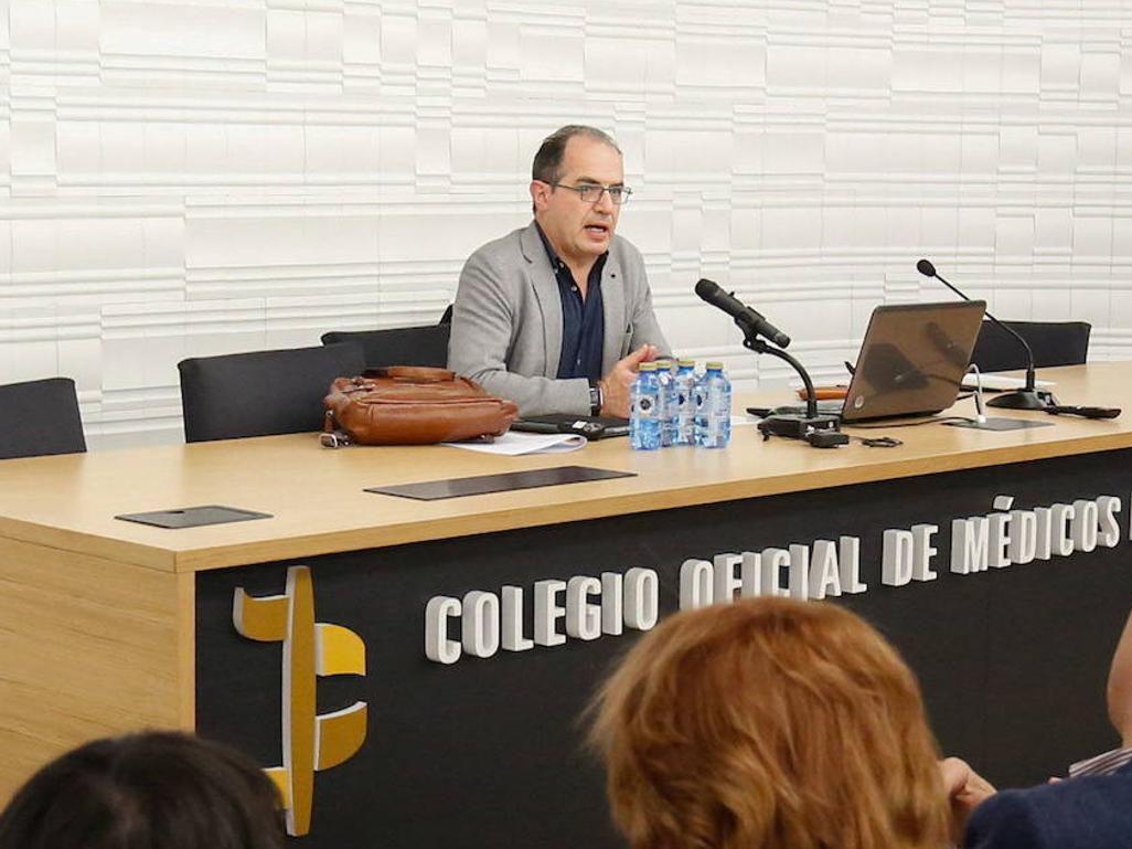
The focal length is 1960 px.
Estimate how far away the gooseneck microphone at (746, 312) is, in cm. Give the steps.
Edges: (698, 280), (782, 349)
Physical size parallel to the image plane ≈ 21.8 cm
Size in the image = √((782 − 698)² + (349 − 280)²) = 109 px
Depth = focal length × physical size ÷ size in the image = 1960 × 21.8 ÷ 109 = 392.0 cm
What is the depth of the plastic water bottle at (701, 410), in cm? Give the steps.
Edges: (701, 367), (699, 447)
Physical size parallel to the image plane ≈ 15.9 cm
Size in the image = √((701 − 699)² + (447 − 367)²) = 80 px
Depth = focal length × physical size ÷ size in the image = 1960 × 15.9 ÷ 80 = 389.6 cm
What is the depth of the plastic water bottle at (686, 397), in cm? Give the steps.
Edges: (685, 358), (683, 445)
Physical size parallel to the image plane ≈ 17.4 cm
Size in the image = √((685 − 683)² + (445 − 358)²) = 87 px
Depth = focal length × physical size ÷ size in the image = 1960 × 17.4 ÷ 87 = 392.0 cm
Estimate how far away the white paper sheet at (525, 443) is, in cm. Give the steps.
Edges: (448, 444), (586, 443)
Physical size parallel to the image plane ≈ 27.6 cm
Size in the image = √((586 − 448)² + (444 − 443)²) = 138 px
Depth = focal length × physical size ÷ size in the image = 1960 × 27.6 ÷ 138 = 392.0 cm
